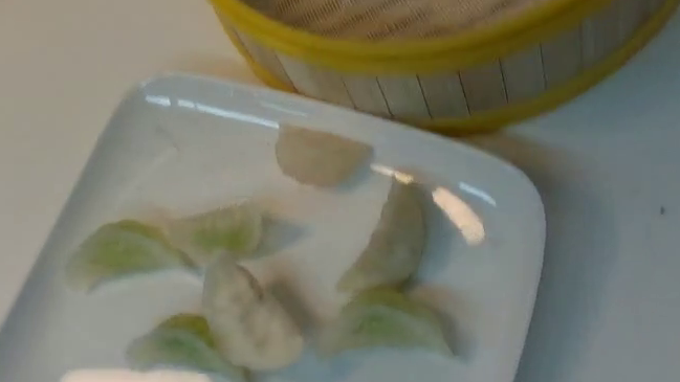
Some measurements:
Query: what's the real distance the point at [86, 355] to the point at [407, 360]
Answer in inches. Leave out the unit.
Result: 6.3
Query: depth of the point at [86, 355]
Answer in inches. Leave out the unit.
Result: 17.9
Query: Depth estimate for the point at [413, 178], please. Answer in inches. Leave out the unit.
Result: 17.0
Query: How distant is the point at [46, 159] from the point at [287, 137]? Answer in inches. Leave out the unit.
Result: 5.9
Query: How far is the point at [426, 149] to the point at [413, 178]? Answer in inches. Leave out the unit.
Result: 0.6
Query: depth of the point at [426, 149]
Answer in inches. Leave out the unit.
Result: 16.8
